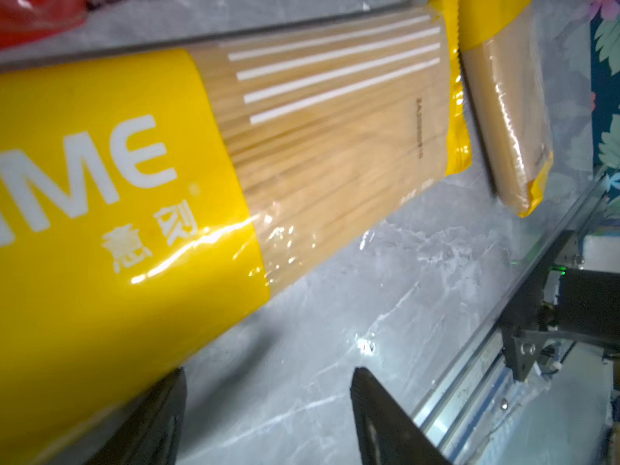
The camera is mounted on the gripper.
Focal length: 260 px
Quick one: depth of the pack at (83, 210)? About 5.2 centimeters.
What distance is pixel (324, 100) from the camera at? Estimated at 9.4 centimeters.
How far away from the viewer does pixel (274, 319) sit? It's roughly 11.5 centimeters from the lens.
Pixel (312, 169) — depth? Looks like 9.3 centimeters.
